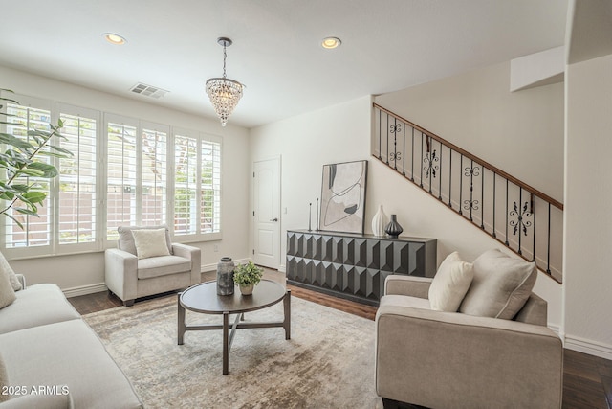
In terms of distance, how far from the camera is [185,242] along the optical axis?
15.9ft

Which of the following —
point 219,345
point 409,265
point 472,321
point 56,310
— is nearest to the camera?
point 472,321

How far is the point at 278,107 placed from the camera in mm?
4633

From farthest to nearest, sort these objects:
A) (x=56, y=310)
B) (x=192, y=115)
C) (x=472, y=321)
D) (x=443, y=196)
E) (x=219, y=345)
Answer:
(x=192, y=115), (x=443, y=196), (x=219, y=345), (x=56, y=310), (x=472, y=321)

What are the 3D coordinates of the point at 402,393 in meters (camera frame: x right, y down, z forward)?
(0.54, 1.06, 1.60)

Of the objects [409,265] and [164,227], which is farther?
[164,227]

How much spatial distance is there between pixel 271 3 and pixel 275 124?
126 inches

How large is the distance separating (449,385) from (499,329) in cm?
40

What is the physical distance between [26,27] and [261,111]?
287 cm

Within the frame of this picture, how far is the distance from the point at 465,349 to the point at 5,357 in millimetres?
2257

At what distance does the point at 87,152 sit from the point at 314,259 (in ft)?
11.1

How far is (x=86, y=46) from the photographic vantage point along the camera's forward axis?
2.85 m

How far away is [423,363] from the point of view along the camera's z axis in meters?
1.56

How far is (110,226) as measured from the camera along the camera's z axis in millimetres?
4000

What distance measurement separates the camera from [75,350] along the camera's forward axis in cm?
143

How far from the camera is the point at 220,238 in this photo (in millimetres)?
5355

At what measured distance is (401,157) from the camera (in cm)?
418

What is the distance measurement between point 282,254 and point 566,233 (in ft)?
12.9

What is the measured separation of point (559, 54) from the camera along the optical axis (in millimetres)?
2795

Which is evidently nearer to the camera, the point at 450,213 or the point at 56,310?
the point at 56,310

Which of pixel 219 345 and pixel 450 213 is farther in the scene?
pixel 450 213

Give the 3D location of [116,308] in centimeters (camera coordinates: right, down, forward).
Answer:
(-220, 121, 330)

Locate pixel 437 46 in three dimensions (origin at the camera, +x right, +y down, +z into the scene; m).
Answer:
(1.29, -1.55, 2.79)
